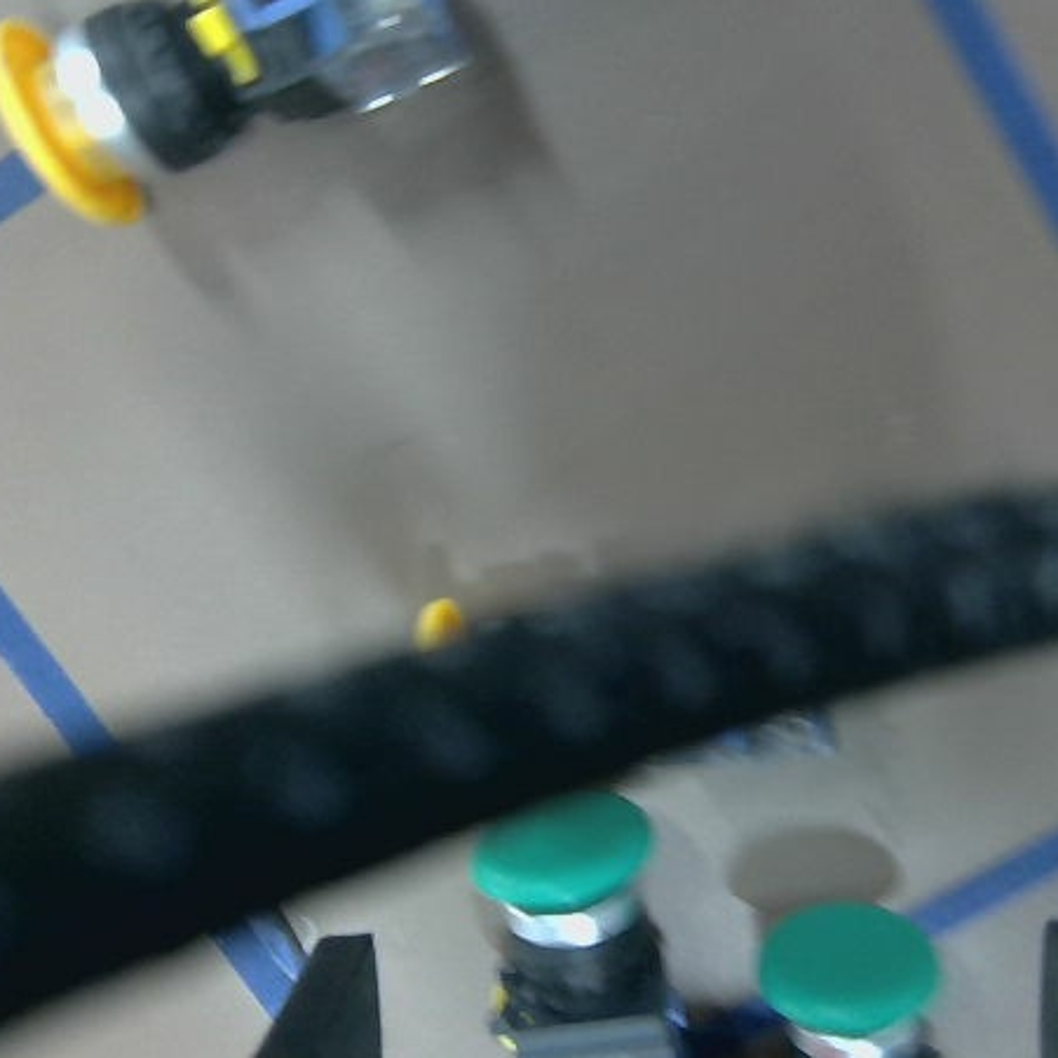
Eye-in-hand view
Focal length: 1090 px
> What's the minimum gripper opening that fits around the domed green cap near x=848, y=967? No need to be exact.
40 mm
